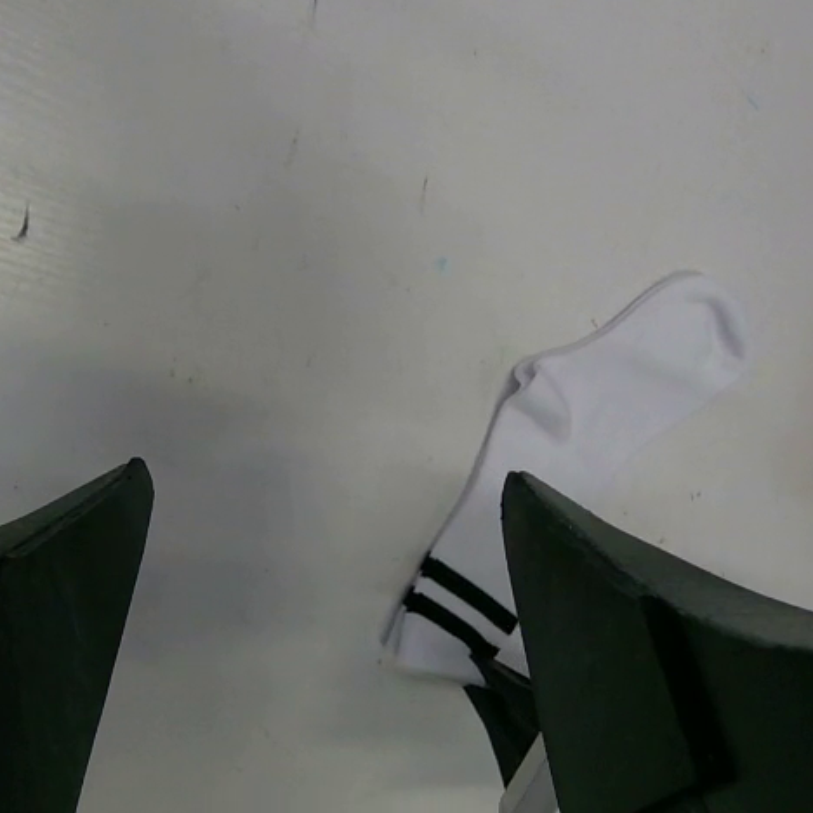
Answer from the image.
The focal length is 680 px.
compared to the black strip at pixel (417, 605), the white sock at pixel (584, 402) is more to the right in this shot.
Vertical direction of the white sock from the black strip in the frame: up
